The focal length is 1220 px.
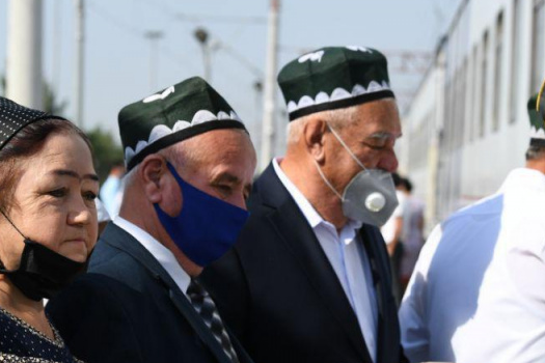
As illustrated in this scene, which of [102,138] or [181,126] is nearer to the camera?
[181,126]

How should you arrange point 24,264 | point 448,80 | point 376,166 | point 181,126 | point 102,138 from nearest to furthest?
point 24,264 → point 181,126 → point 376,166 → point 448,80 → point 102,138

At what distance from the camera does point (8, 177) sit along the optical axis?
2.10 meters

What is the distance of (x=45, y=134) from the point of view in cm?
216

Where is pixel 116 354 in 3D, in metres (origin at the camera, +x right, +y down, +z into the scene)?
(-0.29, 0.32, 2.28)

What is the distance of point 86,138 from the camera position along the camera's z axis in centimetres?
230

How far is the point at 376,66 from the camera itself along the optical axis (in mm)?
3507

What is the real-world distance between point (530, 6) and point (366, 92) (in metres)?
4.90

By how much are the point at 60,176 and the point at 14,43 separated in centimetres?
477

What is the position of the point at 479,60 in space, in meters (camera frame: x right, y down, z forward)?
(2.08, -1.22, 12.28)

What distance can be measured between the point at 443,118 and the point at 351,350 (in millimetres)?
14806

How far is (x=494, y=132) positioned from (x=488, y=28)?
1.67m

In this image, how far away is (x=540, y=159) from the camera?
3727 mm

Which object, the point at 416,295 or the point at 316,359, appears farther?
the point at 416,295

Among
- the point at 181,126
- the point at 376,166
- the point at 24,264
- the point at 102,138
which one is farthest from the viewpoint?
the point at 102,138

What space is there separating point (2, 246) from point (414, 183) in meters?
27.1

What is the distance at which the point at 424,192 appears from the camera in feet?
83.1

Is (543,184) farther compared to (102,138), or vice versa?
(102,138)

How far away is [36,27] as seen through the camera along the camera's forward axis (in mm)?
6768

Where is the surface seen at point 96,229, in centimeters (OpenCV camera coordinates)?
(-31, 9, 219)

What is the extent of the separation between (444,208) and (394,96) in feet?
42.2

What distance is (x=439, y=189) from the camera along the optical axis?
58.2 ft

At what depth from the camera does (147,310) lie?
249 centimetres
